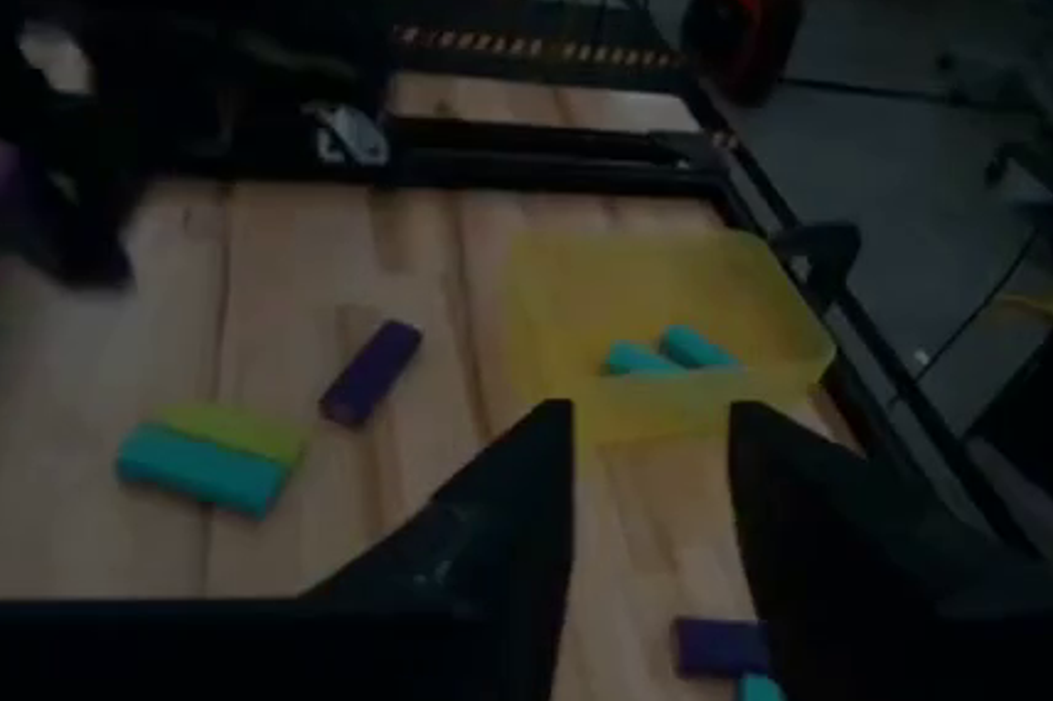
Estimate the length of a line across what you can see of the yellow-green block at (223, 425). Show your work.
True span ≈ 6.8 cm
Edges: (171, 408), (300, 450)
Span in the image = √((300 − 171)² + (450 − 408)²) = 136 px
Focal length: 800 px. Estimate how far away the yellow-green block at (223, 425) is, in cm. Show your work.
Depth = focal length × true span ÷ span in the image = 800 × 6.8 ÷ 136 = 40.0 cm
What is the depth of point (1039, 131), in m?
3.117
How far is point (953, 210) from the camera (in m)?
2.591
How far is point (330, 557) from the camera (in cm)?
37.9
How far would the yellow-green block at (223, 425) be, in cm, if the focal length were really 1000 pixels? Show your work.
Depth = focal length × true span ÷ span in the image = 1000 × 6.8 ÷ 136 = 50.0 cm
